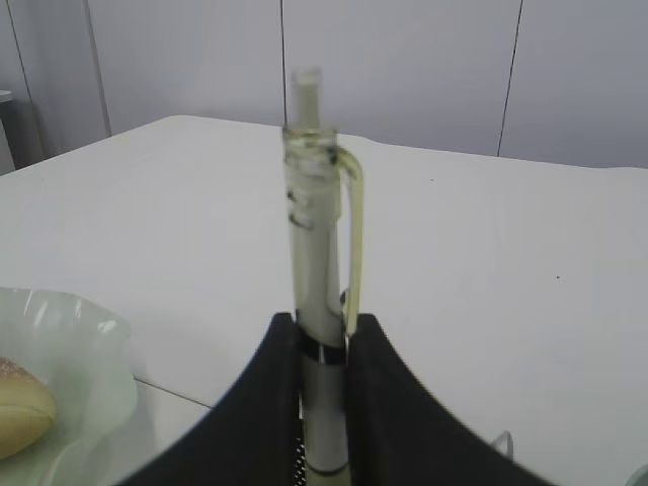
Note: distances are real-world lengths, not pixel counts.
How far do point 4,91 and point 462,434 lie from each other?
1.716 m

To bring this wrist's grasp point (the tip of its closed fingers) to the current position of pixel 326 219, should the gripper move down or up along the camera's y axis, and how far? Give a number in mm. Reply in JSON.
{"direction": "up", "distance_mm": 26}

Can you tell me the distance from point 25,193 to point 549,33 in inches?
31.02

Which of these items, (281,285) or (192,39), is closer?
(281,285)

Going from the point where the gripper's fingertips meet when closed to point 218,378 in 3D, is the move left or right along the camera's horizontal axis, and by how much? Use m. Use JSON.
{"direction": "left", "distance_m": 0.075}

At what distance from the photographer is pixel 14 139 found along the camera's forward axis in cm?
155.4

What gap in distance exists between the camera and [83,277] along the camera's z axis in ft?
1.569

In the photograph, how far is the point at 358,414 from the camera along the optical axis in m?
0.090

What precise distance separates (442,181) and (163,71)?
69.3 centimetres

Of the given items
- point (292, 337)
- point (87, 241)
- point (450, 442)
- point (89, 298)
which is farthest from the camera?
point (87, 241)

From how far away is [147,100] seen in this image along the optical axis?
3.710 feet

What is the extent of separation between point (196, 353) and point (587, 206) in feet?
1.605

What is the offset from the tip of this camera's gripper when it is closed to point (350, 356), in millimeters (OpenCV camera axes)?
(6, 1, -24)

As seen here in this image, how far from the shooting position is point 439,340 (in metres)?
0.384

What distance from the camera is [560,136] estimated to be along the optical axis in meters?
0.815

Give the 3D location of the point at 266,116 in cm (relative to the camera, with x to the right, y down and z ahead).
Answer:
(-12.1, -21.9, 101.9)

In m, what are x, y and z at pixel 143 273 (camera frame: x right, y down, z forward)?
(-0.176, 0.048, 0.482)

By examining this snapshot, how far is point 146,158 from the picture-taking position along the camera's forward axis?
81.1cm

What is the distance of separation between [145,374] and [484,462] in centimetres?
33.9

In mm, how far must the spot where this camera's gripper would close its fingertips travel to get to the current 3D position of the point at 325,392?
15

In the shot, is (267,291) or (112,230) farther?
(112,230)

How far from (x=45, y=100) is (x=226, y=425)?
5.089 ft

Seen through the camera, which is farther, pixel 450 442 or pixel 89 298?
pixel 89 298

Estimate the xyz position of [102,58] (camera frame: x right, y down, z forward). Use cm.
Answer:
(-50.8, -37.8, 114.1)

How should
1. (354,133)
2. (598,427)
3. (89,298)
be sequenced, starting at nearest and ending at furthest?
(598,427)
(89,298)
(354,133)

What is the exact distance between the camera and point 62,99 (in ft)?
4.339

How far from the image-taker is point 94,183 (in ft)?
2.326
